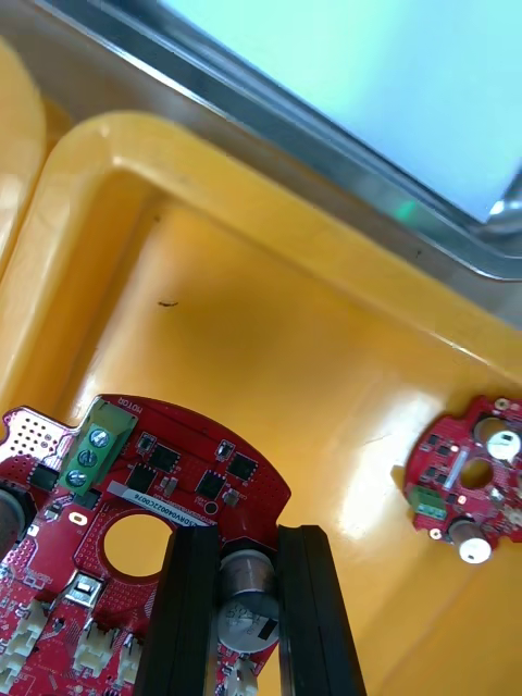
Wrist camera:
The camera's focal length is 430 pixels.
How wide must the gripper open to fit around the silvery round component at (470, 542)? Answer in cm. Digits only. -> 1.5
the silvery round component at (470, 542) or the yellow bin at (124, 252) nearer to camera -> yellow bin
